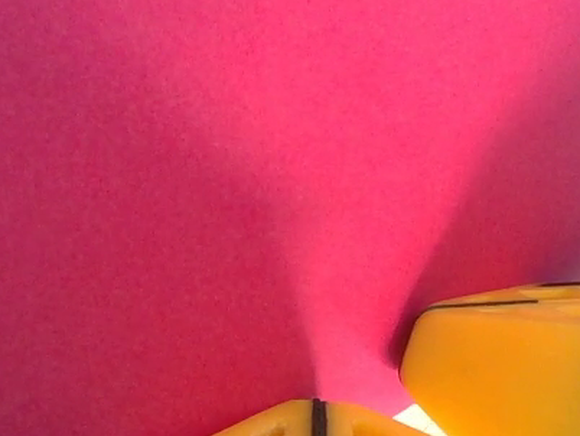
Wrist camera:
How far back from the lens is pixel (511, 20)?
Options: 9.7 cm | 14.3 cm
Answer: 9.7 cm
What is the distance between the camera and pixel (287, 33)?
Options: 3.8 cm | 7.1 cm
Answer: 7.1 cm
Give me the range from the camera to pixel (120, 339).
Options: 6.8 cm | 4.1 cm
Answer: 6.8 cm
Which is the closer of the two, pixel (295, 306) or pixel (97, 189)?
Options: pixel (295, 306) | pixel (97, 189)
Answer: pixel (97, 189)
